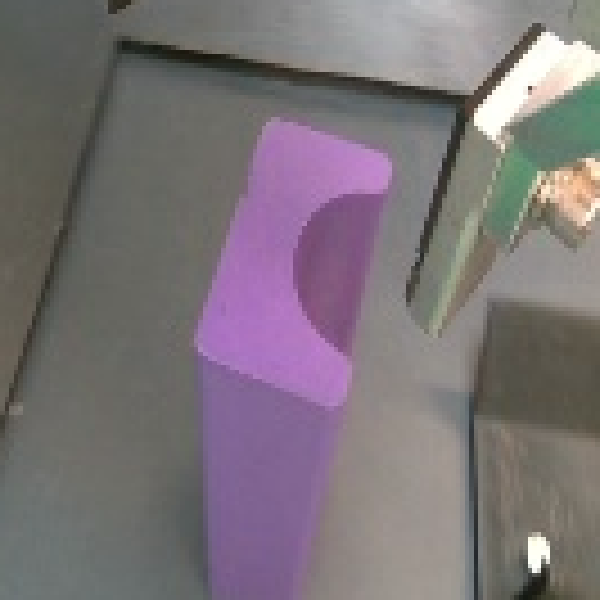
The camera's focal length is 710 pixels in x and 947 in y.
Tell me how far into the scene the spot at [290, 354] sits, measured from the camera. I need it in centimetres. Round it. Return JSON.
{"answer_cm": 16}
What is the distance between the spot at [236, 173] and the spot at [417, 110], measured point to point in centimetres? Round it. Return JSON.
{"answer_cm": 11}
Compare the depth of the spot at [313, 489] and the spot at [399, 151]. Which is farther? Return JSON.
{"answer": "spot at [399, 151]"}
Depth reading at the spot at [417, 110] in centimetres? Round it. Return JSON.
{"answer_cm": 41}
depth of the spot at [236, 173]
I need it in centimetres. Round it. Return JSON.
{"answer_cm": 38}
